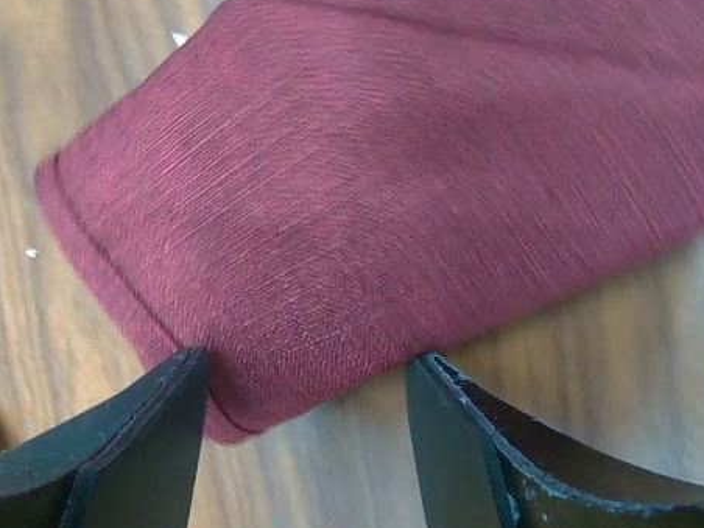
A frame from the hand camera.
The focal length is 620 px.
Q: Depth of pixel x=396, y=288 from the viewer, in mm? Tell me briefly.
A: From where the picture was taken, pixel x=396, y=288 is about 137 mm away.
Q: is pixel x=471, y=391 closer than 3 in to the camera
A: no
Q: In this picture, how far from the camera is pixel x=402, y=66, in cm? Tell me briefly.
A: In this image, the depth of pixel x=402, y=66 is roughly 12.9 cm.
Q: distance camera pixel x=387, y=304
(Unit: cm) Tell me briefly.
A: The z-distance from the camera to pixel x=387, y=304 is 13.8 cm.
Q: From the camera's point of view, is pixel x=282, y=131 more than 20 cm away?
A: no
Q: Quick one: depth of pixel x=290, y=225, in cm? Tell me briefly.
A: The range from the camera to pixel x=290, y=225 is 14.1 cm.
